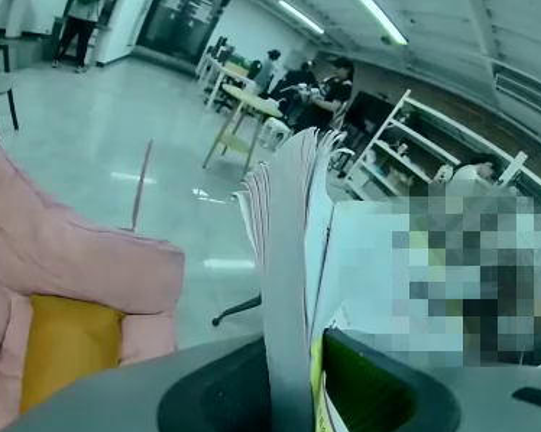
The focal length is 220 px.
depth reading for the point at <224, 294> (m) ... 1.12
the point at <135, 351> vs the point at <209, 211> nearer camera ... point at <135, 351>
viewer distance to the point at <434, 129> (m) ... 2.86
the point at <167, 268> camera range (m) ... 0.43
